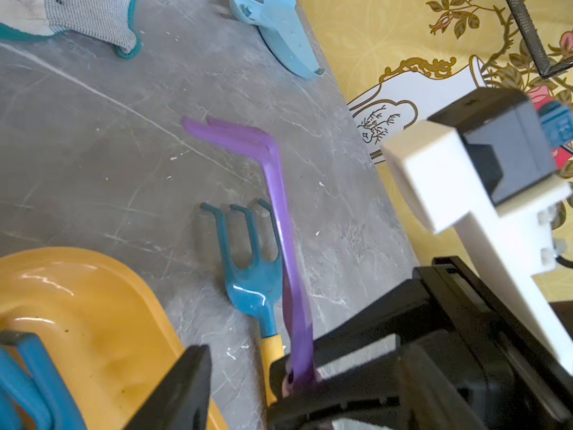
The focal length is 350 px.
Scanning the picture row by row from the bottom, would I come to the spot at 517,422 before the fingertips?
Yes.

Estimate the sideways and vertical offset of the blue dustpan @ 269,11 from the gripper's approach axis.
Move the gripper 3.7cm to the left and 4.8cm up.

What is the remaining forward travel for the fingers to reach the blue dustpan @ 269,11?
About 43.0cm, forward only.

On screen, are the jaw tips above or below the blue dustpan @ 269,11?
The jaw tips appear below the blue dustpan @ 269,11 in the photo.

